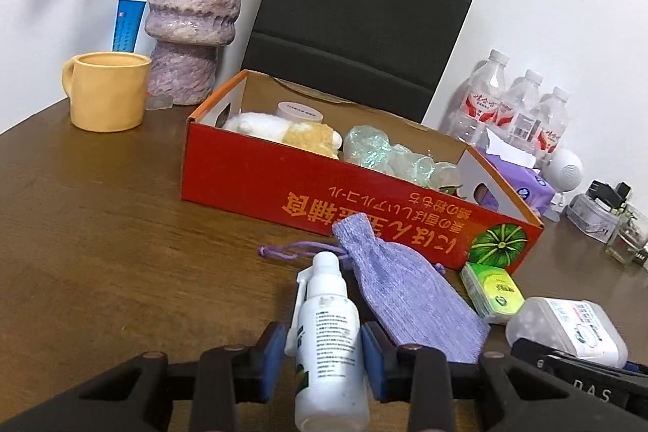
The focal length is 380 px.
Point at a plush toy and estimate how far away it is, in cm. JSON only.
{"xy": [309, 135], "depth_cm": 34.3}
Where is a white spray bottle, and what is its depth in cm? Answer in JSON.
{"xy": [323, 339], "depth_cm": 13.6}
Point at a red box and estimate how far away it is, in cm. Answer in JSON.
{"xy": [231, 172], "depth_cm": 27.6}
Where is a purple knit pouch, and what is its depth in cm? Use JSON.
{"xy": [418, 308], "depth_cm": 22.8}
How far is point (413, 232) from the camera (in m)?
0.310
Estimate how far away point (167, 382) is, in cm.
8.6
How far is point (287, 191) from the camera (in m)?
0.286
